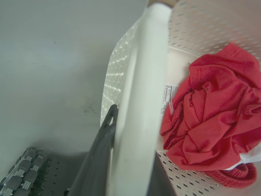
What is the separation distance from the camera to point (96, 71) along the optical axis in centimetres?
35.3

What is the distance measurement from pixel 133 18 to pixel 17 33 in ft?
0.926

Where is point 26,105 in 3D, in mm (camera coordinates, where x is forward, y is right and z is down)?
(300, -250, 19)

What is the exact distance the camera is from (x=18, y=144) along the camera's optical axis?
309mm

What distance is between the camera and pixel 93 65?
34.7cm

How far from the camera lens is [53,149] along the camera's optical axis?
346 millimetres

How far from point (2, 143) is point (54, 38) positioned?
0.282 meters

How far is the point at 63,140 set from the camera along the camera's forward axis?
35.2 centimetres

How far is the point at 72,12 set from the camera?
30.0 cm

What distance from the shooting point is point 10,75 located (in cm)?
27.5

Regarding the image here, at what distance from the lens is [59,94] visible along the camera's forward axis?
0.325m

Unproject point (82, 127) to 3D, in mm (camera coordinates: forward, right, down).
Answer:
(364, -134, 81)

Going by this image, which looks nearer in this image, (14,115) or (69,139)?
(14,115)

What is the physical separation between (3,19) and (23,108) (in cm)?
20.1

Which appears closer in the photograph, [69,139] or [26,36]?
[26,36]

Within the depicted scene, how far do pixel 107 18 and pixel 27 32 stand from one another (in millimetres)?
191

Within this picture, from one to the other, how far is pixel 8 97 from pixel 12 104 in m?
0.019

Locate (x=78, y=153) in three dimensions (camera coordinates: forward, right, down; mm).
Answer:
(374, -147, 159)

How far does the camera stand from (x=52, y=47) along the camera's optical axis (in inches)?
11.80

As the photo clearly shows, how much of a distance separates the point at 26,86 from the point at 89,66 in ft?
0.511
